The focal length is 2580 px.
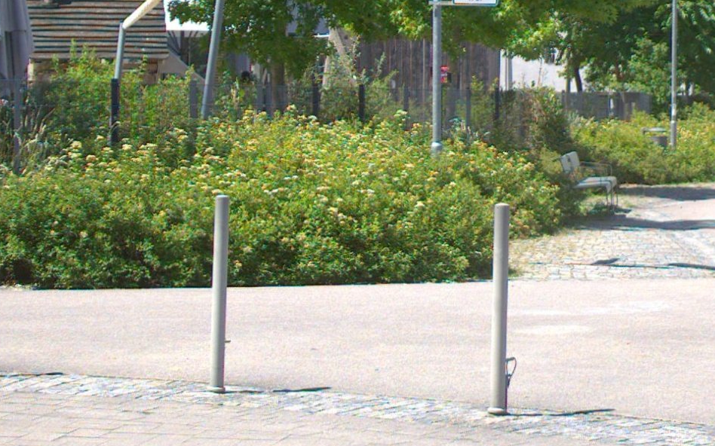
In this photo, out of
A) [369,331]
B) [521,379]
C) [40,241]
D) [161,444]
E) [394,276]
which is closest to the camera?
[161,444]

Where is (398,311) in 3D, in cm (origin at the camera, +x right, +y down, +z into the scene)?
(27, 59, 1720)

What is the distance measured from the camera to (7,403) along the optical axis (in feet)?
41.2

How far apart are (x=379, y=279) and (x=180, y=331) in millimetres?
5542

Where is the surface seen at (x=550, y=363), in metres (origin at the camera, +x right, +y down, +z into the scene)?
(1.06, 0.76, 14.09)

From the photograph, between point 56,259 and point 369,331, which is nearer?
point 369,331

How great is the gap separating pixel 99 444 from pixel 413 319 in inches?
222

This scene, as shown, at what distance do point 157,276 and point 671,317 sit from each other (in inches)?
185

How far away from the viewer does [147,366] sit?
45.3 feet

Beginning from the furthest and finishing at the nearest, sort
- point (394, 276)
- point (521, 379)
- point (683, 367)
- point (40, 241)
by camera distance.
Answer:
point (394, 276), point (40, 241), point (683, 367), point (521, 379)

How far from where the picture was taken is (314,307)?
1733cm

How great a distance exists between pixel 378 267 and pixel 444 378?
292 inches

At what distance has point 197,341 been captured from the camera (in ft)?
49.1

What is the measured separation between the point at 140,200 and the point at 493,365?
662cm

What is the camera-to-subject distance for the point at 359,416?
1210cm

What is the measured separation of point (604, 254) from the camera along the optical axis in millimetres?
24987

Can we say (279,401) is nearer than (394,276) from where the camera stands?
Yes

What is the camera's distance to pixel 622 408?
12220 mm

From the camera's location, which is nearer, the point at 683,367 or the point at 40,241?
the point at 683,367

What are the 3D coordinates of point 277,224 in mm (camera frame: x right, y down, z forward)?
(-632, 13, 20407)

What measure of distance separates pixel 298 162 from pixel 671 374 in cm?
882

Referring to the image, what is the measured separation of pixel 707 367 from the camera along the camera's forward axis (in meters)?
14.0

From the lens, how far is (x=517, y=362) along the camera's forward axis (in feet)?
46.6
